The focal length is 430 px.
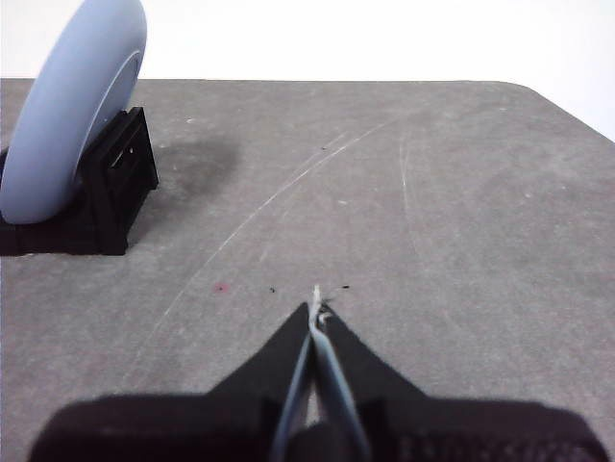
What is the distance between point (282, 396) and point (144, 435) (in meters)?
0.031

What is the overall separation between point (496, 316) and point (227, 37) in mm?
598

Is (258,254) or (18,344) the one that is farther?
(258,254)

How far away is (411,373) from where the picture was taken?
0.252m

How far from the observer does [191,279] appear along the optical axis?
315mm

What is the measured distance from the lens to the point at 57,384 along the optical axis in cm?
24.0

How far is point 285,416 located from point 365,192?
14.10 inches

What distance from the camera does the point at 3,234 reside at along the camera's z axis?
0.321m

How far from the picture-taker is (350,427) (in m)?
0.079

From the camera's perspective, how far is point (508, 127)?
0.581 m

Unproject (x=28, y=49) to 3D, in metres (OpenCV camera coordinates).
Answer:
(-0.456, -0.286, 0.688)

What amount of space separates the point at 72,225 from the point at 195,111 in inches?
12.64

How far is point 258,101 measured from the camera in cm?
64.3

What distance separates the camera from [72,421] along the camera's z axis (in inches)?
2.09

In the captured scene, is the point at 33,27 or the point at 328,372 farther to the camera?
the point at 33,27

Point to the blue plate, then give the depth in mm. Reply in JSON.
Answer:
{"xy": [66, 115], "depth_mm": 254}

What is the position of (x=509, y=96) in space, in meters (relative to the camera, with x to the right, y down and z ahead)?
(0.310, -0.212, 0.695)

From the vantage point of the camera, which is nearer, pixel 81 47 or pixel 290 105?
pixel 81 47
